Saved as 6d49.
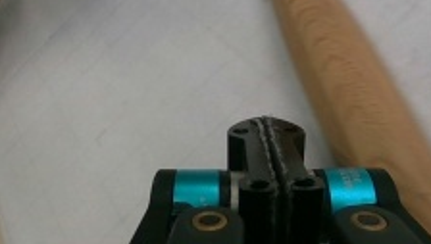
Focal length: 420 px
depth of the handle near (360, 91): 11.7 cm
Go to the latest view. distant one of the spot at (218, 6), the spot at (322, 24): The spot at (218, 6)
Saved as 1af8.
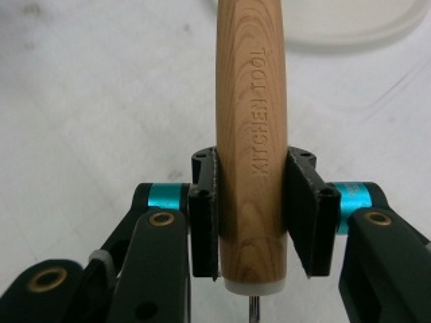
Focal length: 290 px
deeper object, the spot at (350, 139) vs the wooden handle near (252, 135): The spot at (350, 139)
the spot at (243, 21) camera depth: 8.8 cm
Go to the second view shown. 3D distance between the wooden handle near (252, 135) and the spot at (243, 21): 3.5 cm
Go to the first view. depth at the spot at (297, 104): 13.5 cm
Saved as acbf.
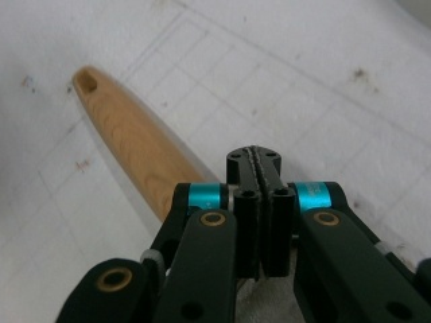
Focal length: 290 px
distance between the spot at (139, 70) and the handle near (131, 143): 6.5 cm
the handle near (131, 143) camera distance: 11.8 cm
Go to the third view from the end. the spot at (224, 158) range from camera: 13.9 cm
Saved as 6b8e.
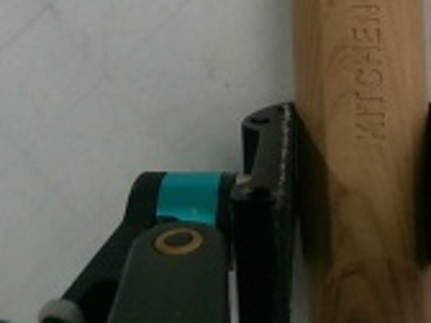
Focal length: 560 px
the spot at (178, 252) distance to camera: 6.7 cm
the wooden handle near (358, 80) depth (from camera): 8.5 cm
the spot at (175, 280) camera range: 6.2 cm
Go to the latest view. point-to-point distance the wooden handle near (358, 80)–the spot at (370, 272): 2.9 cm
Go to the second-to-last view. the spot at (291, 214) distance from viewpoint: 7.3 cm
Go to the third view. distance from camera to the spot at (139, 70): 16.4 cm
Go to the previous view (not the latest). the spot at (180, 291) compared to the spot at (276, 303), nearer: The spot at (180, 291)
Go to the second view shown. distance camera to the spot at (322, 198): 7.0 cm
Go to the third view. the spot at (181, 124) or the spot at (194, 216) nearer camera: The spot at (194, 216)
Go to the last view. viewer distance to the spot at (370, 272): 8.0 cm
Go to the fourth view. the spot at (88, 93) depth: 11.6 cm
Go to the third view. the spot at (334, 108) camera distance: 11.3 cm
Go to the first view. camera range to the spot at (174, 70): 16.9 cm
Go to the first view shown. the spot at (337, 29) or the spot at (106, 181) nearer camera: The spot at (337, 29)
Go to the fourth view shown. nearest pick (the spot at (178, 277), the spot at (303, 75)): The spot at (178, 277)
